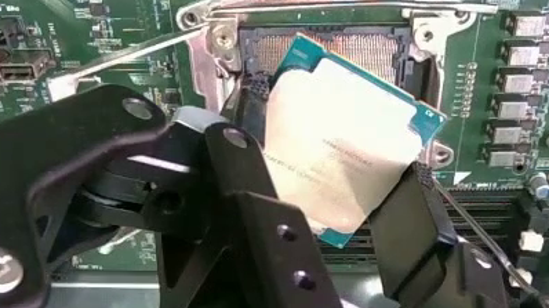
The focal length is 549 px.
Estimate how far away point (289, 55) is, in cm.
14.1
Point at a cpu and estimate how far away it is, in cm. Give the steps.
Location: (346, 144)
Opposite edges: (266, 108), (395, 184)
Apparent span = √((395 - 266)² + (184 - 108)²) = 150 px
Real span ≈ 4.3 cm
Depth = focal length · real span / apparent span = 549 · 4.3 / 150 = 15.7 cm
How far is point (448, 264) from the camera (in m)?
0.123
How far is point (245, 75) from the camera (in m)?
0.198
